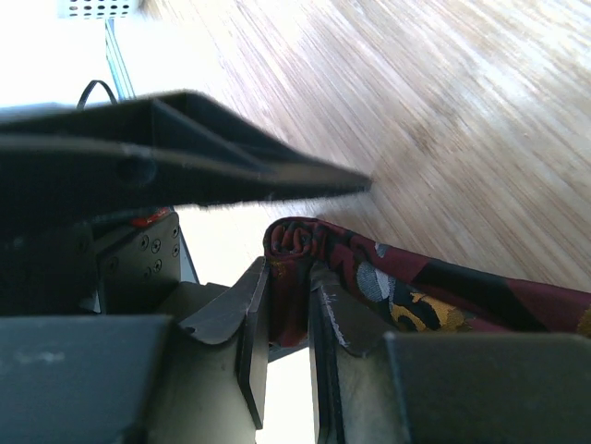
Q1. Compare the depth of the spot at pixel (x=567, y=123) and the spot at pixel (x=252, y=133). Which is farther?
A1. The spot at pixel (x=252, y=133) is further.

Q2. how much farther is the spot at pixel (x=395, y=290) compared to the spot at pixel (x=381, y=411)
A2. That's about 8 cm.

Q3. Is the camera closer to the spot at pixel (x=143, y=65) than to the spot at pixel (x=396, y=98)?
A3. No.

